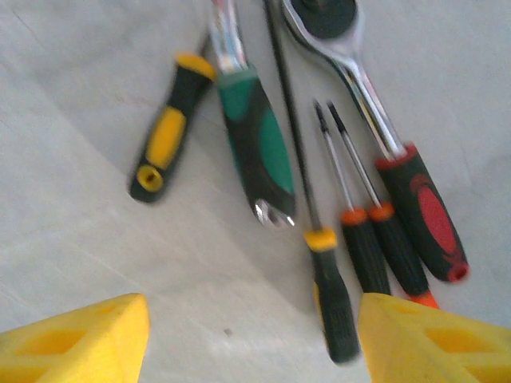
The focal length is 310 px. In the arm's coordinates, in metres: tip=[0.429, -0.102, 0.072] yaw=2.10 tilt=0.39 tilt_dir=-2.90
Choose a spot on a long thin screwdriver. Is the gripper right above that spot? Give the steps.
Long thin screwdriver: at (331, 303)
Spot straight below the gripper: (240, 260)
Offset right in the image ≈ 0.038 m
Offset up in the image ≈ -0.015 m
Image right, in the arm's axes = (cos(yaw), sin(yaw)) = (cos(2.10), sin(2.10)) = (-0.505, 0.863)
Image up, in the arm's axes = (-sin(yaw), cos(yaw)) = (-0.863, -0.505)
Move = offset right · image right + offset up · image up = 0.038 · (-0.505, 0.863) + (-0.015) · (-0.863, -0.505) = (-0.006, 0.040) m
Goal = tip + move = (0.429, -0.102) + (-0.006, 0.040) = (0.423, -0.062) m
Length of the move = √((-0.006)² + 0.040²) = 0.040 m
Lined up (within 0.02 m)? 0.040 ≥ 0.02, so no
